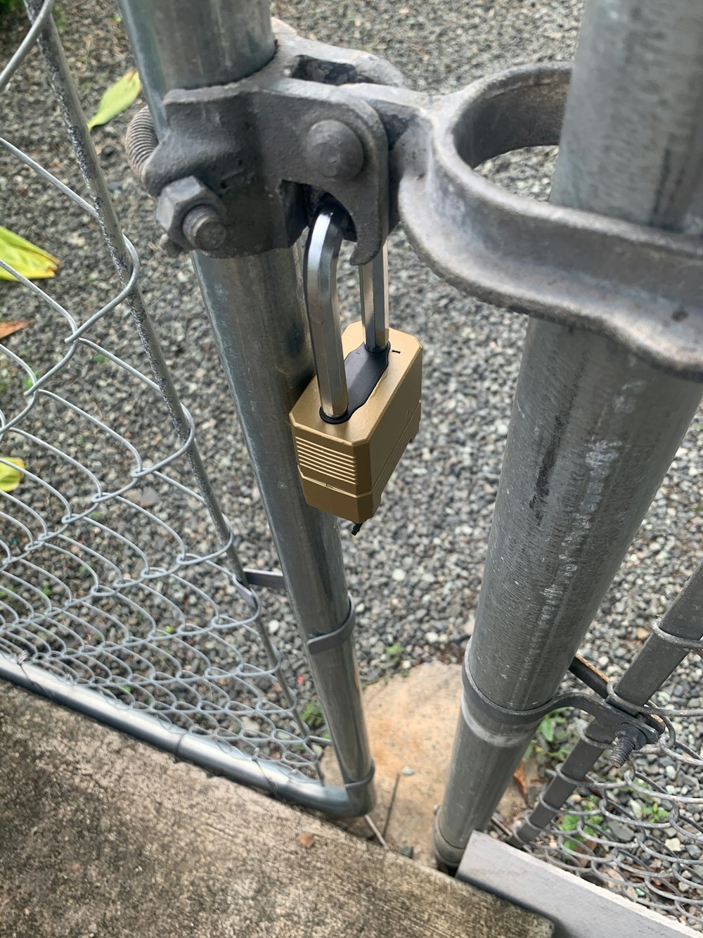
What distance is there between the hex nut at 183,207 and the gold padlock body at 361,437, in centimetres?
9.8 centimetres
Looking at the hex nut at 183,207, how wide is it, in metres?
0.016 metres
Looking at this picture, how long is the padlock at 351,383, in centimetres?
10.4 centimetres
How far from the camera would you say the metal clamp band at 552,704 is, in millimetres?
428 millimetres
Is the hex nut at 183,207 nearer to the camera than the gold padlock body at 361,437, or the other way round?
the hex nut
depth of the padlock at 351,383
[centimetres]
34.0 centimetres
